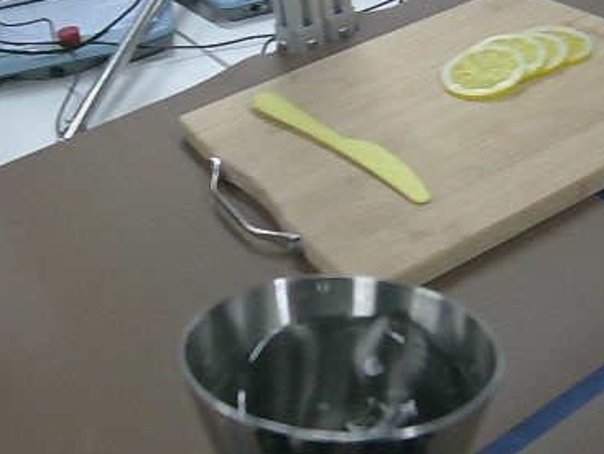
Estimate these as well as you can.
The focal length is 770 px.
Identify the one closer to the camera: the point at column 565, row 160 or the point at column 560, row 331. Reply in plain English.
Closer: the point at column 560, row 331

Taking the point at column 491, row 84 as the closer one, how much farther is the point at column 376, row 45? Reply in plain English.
8.4cm.

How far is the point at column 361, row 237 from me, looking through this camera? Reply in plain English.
Close to 42.8cm.

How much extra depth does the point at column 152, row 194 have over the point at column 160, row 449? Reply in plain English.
The gap is 16.2cm.

